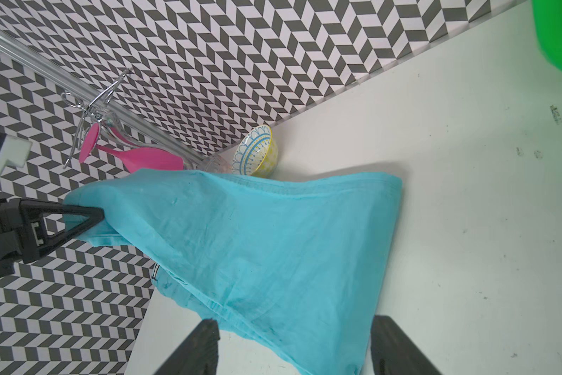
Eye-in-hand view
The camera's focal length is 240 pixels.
> Which of the cloth @ column 277, row 252 and the patterned bowl @ column 258, row 144 is closer to the fingertips?
The cloth sits closer.
